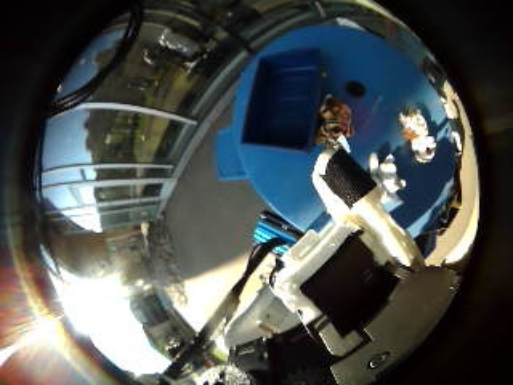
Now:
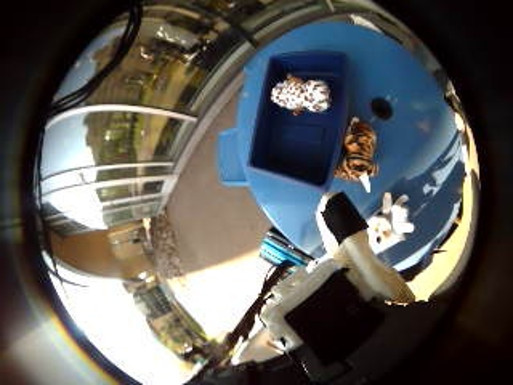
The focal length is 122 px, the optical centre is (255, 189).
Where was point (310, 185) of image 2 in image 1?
[295, 149]
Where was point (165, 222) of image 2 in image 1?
[164, 227]
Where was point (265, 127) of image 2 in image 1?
[256, 112]
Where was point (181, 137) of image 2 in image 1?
[182, 140]
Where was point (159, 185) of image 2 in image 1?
[158, 188]
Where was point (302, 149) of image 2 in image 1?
[288, 129]
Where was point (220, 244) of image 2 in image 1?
[218, 246]
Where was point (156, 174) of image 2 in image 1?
[155, 176]
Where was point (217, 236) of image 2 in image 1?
[215, 238]
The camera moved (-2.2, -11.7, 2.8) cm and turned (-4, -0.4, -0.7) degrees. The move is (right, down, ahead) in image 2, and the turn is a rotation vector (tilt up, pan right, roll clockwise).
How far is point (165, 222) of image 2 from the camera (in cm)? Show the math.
Same point in image 1: (164, 227)
Lens distortion: too large to triangulate
Depth ≈ 361.3 cm
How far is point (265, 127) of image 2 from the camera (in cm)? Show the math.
Same point in image 1: (256, 112)
Lens distortion: too large to triangulate
Depth ≈ 35.8 cm
